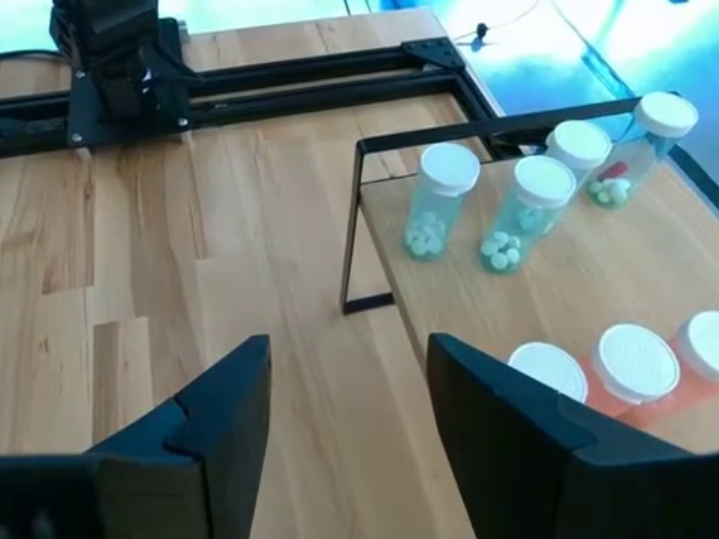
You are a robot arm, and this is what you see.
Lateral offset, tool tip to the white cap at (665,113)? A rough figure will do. right by 0.17 metres
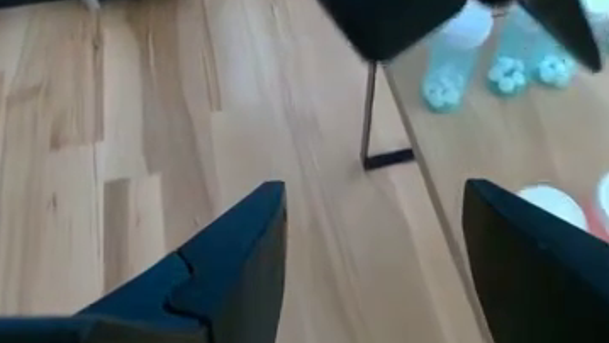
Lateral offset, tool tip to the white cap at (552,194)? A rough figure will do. right by 0.07 metres
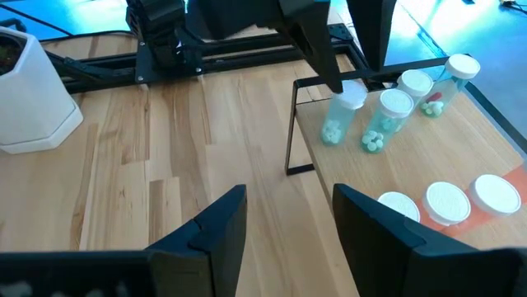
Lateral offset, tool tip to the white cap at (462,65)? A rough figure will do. right by 0.17 metres
